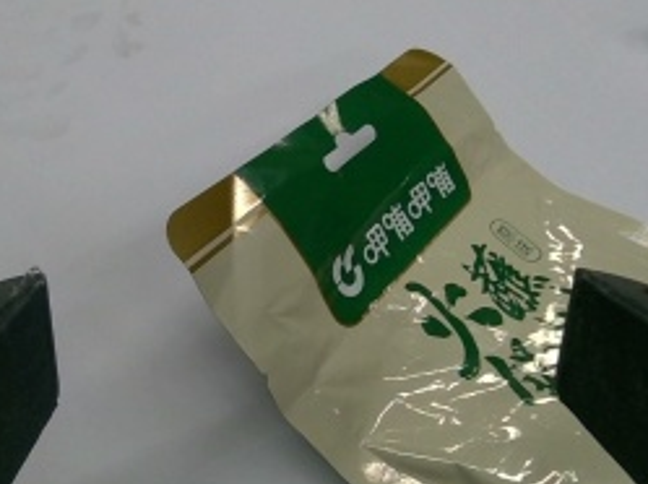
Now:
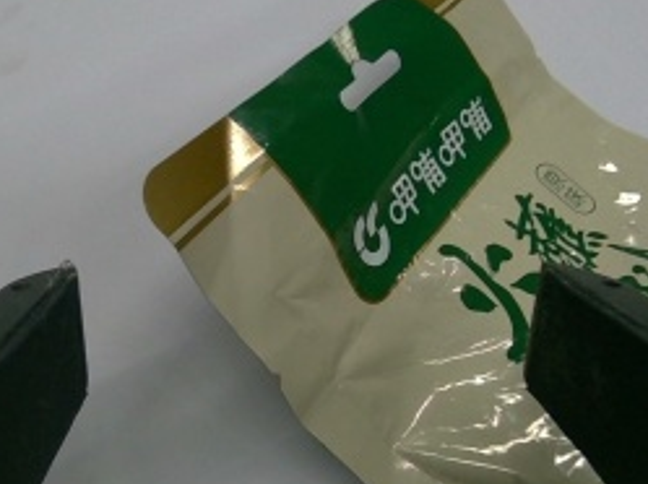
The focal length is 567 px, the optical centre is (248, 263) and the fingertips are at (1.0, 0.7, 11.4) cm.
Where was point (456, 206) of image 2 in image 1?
[421, 252]
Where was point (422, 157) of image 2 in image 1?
[393, 210]
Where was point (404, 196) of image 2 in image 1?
[377, 241]
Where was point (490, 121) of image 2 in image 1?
[453, 182]
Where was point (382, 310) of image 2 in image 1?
[355, 332]
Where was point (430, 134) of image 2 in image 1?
[401, 191]
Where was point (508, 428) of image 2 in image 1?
[459, 430]
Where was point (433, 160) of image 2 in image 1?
[402, 213]
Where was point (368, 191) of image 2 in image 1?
[345, 236]
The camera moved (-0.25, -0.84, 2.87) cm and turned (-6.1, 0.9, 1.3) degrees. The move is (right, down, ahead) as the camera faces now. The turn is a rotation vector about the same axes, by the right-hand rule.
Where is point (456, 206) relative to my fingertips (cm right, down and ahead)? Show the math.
In image 1: (421, 252)
Lens distortion: small
Without the rotation = (421, 252) rotated by (6.1, -0.9, -1.3) degrees = (412, 188)
Disparity in x = 412 - 456 = -44 px
Pixels from centre = 412 - 248 = 164 px
Depth = (focal length · move right - pixels from centre · move ahead) / disparity = (567 · (-0.25) - 164 · 2.87) / (-44) = (-141.75 - 470.68) / (-44) = -612.43 / (-44) = 13.9 cm
Right of the camera = (x - centre x) · depth / focal length = (456 - 248) · 13.9 / 567 = 5.1 cm
Down from the camera = (y - centre y) · depth / focal length = (206 - 263) · 13.9 / 567 = -1.4 cm
Offset = (right, down, depth) - fingertips = (5.1, -1.4, 13.9) - (1.0, 0.7, 11.4) = (4.1, -2.1, 2.5) cm
If I closed now, would that point be between the fingertips? no
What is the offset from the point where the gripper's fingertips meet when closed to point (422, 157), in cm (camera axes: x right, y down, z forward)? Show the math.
In image 1: (393, 210)
Lens distortion: small
Without the rotation = (393, 210) rotated by (6.1, -0.9, -1.3) degrees = (384, 145)
Disparity in x = 384 - 422 = -38 px
Pixels from centre = 384 - 248 = 136 px
Depth = (focal length · move right - pixels from centre · move ahead) / disparity = (567 · (-0.25) - 136 · 2.87) / (-38) = (-141.75 - 390.32) / (-38) = -532.07 / (-38) = 14.0 cm
Right of the camera = (x - centre x) · depth / focal length = (422 - 248) · 14.0 / 567 = 4.3 cm
Down from the camera = (y - centre y) · depth / focal length = (157 - 263) · 14.0 / 567 = -2.6 cm
Offset = (right, down, depth) - fingertips = (4.3, -2.6, 14.0) - (1.0, 0.7, 11.4) = (3.3, -3.3, 2.6) cm
If I closed now, would that point be between the fingertips? no
